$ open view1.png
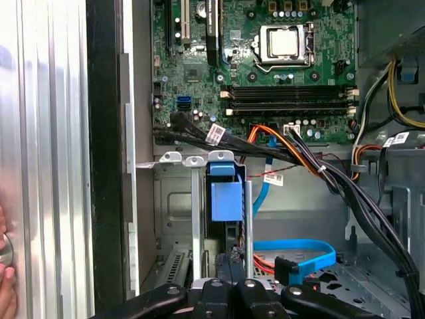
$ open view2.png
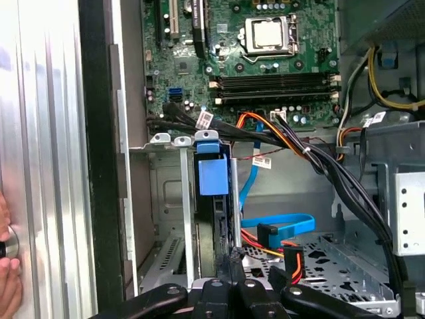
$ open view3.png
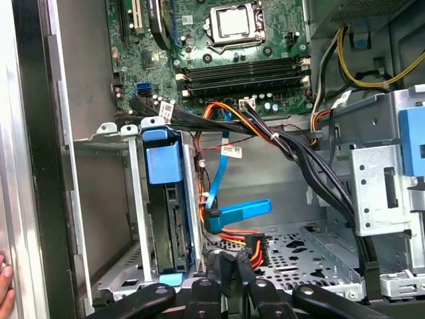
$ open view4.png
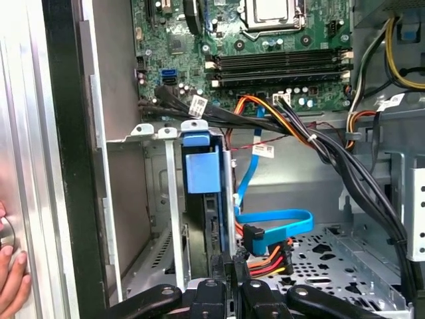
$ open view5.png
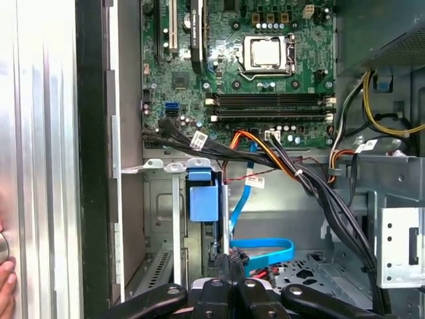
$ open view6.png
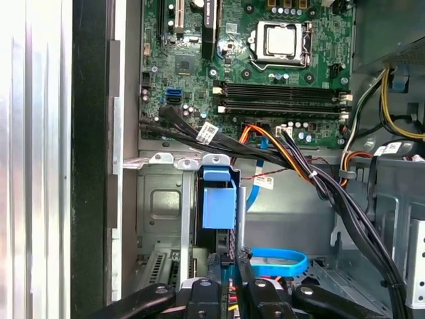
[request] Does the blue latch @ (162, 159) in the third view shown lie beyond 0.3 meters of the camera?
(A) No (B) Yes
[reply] (A) No
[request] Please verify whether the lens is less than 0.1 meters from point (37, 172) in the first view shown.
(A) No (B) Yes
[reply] (A) No
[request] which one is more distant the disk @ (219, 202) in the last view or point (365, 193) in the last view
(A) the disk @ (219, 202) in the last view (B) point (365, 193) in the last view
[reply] (B) point (365, 193) in the last view
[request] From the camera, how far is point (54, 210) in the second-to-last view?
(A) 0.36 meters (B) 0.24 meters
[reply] (A) 0.36 meters
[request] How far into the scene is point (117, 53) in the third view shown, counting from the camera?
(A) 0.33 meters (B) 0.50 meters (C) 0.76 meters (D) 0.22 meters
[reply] (A) 0.33 meters
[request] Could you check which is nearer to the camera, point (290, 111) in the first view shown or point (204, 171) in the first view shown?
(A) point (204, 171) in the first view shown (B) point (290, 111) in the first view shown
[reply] (A) point (204, 171) in the first view shown
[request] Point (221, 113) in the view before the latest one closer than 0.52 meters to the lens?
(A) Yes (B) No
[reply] (A) Yes
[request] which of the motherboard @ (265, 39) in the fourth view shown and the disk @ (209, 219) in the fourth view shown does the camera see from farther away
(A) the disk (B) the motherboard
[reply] (B) the motherboard
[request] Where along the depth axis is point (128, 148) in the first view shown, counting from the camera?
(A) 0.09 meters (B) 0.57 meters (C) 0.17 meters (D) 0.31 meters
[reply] (C) 0.17 meters
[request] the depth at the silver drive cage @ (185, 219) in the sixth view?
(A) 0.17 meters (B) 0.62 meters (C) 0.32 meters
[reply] (A) 0.17 meters
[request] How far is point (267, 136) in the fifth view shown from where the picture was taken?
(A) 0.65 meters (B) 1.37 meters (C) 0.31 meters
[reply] (C) 0.31 meters
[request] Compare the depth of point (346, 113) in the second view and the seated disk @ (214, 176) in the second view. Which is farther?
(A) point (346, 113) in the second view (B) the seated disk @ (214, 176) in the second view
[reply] (A) point (346, 113) in the second view
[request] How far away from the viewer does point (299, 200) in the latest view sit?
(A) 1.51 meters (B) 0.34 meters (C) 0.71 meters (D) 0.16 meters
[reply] (B) 0.34 meters
